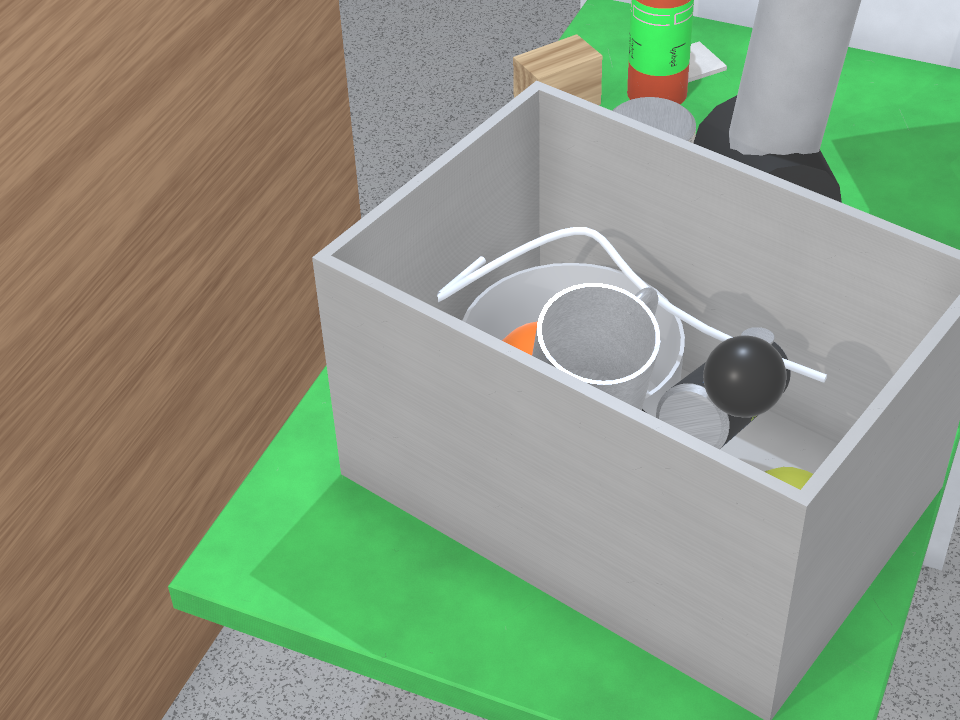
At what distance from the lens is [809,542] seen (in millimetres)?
947

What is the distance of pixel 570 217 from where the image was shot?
4.200ft

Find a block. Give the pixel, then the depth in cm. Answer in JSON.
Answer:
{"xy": [561, 68], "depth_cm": 152.7}

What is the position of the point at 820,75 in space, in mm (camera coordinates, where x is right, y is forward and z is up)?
(257, 1197, 215)

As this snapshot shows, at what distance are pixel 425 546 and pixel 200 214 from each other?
678 millimetres

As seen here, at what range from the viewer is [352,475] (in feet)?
4.012

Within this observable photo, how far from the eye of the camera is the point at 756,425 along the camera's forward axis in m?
1.254

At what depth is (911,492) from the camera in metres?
1.124

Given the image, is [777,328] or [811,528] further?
[777,328]

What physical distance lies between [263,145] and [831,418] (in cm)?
84.3

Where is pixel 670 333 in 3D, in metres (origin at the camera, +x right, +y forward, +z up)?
(0.147, 1.226, 0.020)

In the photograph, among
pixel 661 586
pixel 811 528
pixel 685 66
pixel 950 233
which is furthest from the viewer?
pixel 685 66

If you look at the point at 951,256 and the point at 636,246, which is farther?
the point at 636,246

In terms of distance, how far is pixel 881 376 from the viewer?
1166mm

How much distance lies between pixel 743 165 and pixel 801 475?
22.6 centimetres

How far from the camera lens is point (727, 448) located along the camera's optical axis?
123.7cm

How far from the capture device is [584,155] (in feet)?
4.029

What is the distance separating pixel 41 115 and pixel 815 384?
719 mm
